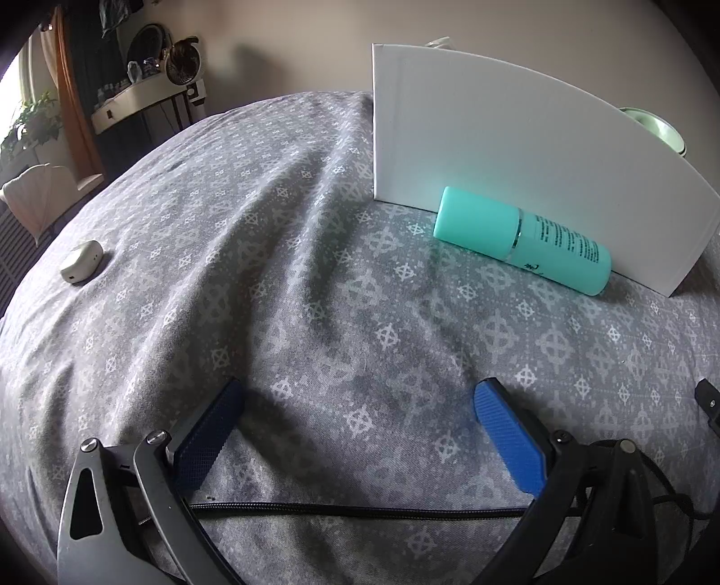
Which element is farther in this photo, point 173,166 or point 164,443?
point 173,166

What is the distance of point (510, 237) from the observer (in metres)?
0.14

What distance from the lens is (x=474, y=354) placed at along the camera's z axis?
0.397 ft

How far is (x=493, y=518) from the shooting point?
0.08 meters

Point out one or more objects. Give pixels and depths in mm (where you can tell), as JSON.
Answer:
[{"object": "teal bottle", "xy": [522, 241], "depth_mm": 137}, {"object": "small white earbud case", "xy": [82, 267]}, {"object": "green bowl", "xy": [653, 128]}, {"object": "black cable", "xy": [360, 511]}, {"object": "white box", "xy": [509, 153], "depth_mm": 128}]

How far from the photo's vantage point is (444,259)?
0.16 metres

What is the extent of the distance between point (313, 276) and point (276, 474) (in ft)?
0.33

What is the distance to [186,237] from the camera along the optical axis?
18.0 cm

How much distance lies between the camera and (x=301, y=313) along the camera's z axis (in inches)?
5.38

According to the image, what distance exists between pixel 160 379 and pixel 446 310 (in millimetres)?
146

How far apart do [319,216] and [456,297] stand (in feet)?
0.33

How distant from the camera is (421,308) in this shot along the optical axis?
0.14 metres

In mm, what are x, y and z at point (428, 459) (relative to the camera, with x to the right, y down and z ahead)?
(31, 60, 97)

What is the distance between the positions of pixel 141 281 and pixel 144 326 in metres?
0.05

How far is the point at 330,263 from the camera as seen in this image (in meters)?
0.16

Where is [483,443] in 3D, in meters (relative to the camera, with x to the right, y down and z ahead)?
(0.055, 0.056, 0.098)

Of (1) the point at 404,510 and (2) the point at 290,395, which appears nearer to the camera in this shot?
(1) the point at 404,510

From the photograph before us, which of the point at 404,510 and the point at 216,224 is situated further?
the point at 216,224
